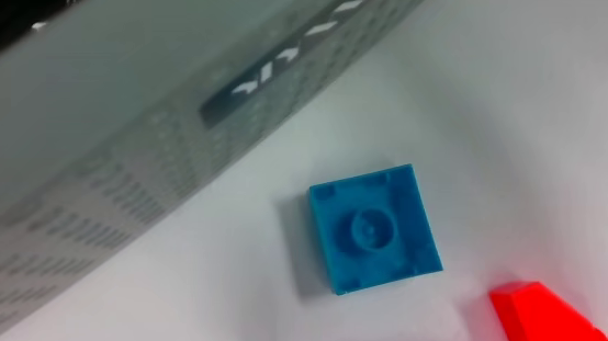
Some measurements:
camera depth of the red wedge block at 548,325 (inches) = 7
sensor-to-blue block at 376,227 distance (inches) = 8
